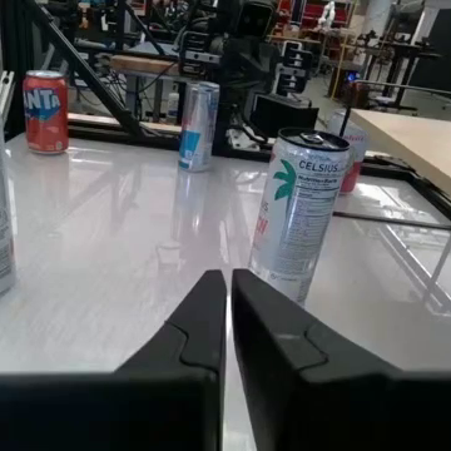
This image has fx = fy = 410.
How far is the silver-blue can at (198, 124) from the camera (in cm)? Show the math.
True size ≈ 13.7 cm
Edges: (192, 171), (204, 82)
Size in pixels = √((204 − 192)² + (171 − 82)²) = 90 px
Distance = focal length × true size / size in pixels = 410 × 13.7 / 90 = 62.4 cm
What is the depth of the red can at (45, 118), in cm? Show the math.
True size ≈ 12.4 cm
Edges: (44, 70), (46, 153)
Size in pixels = √((46 − 44)² + (153 − 70)²) = 83 px
Distance = focal length × true size / size in pixels = 410 × 12.4 / 83 = 61.3 cm
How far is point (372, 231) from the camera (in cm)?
54.2
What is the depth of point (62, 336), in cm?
31.2
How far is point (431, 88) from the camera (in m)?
4.352
